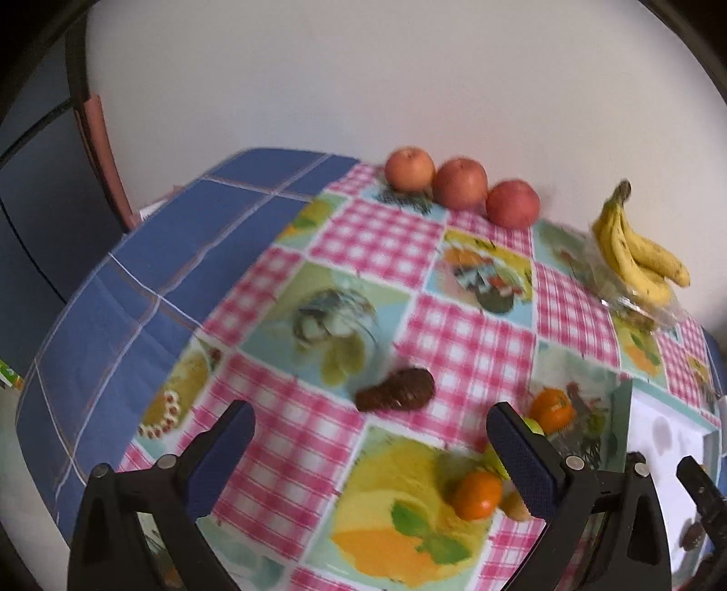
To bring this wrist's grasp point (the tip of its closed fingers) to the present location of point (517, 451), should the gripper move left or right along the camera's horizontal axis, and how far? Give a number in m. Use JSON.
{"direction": "right", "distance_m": 0.051}

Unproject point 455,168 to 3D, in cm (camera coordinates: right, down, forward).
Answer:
(11.1, -19.4, 30.9)

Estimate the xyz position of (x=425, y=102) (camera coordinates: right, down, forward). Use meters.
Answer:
(0.085, -0.328, 0.320)

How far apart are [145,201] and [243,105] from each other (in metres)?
0.74

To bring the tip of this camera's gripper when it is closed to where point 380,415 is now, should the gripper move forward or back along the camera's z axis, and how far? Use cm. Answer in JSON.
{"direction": "forward", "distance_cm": 6.2}

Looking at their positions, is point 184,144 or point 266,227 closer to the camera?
point 266,227

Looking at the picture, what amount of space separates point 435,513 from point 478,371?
0.384 ft

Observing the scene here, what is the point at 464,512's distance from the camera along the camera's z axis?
5.25 inches

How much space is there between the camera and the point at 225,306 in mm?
240

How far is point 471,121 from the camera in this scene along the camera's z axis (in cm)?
31.5

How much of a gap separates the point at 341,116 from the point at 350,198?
7.70 inches

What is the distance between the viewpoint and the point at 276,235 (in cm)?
30.0

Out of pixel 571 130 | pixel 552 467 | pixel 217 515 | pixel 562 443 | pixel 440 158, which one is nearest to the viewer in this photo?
pixel 552 467

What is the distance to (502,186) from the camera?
0.995 ft

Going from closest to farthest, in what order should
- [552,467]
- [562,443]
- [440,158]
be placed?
[552,467]
[562,443]
[440,158]

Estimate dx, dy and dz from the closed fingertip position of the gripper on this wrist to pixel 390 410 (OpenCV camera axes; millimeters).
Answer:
(17, 31, 64)

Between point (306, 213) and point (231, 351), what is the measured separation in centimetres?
19.4

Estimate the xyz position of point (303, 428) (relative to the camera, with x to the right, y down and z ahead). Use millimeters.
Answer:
(-46, 77, 184)

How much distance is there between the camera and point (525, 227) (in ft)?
1.03

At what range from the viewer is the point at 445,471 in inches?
6.69

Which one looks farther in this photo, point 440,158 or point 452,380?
point 440,158

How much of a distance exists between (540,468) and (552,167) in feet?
1.41

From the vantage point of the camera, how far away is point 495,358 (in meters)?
0.22

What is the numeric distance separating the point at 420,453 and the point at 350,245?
0.696 ft

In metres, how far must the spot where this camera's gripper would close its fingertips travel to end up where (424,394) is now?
0.06

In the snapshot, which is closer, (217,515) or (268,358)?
(217,515)

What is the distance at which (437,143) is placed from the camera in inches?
14.31
